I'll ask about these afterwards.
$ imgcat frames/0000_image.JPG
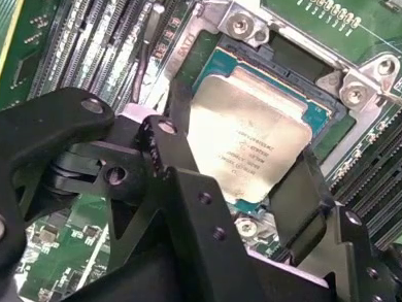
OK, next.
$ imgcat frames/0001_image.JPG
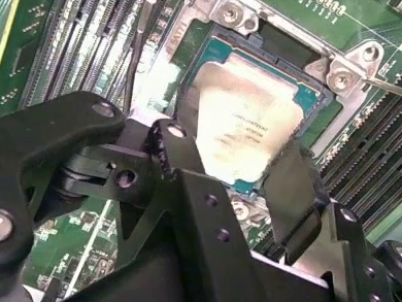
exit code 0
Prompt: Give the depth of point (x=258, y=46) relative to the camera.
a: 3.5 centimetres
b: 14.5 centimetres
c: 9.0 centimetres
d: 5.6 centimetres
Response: b

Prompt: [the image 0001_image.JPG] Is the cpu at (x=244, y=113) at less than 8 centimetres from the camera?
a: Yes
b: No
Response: b

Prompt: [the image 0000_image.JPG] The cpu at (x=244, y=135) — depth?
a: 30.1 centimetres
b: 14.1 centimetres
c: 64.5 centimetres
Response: b

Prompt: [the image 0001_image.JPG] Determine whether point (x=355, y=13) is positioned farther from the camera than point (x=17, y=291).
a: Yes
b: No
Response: a

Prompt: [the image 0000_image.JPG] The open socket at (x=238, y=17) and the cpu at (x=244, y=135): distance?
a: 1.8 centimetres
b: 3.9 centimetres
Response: b

